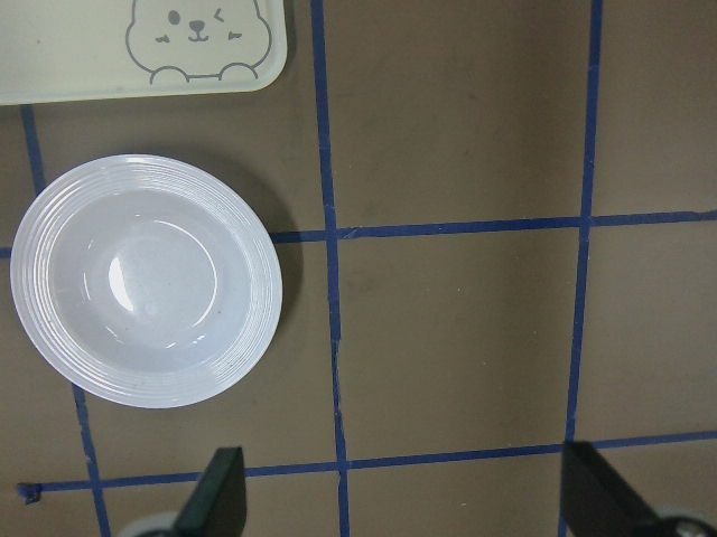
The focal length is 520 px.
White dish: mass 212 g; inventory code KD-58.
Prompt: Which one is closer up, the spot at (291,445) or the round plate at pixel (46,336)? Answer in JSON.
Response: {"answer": "round plate at pixel (46,336)"}

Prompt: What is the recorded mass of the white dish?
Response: 212 g

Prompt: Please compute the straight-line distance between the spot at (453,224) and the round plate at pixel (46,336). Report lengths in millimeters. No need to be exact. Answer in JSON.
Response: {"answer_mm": 369}

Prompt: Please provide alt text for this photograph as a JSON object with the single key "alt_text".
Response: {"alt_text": "A round white dish and part of a cream tray with a cartoon animal face on a brown surface marked with a grid of blue lines, with dark gripper fingers at the lower edge."}

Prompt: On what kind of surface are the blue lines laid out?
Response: On a brown, flat surface

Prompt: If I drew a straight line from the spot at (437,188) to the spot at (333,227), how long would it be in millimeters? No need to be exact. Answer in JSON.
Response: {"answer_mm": 100}

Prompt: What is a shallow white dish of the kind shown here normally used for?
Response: It is normally used for holding or serving food.

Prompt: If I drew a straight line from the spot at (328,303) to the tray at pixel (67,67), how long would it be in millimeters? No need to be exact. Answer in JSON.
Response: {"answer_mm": 293}

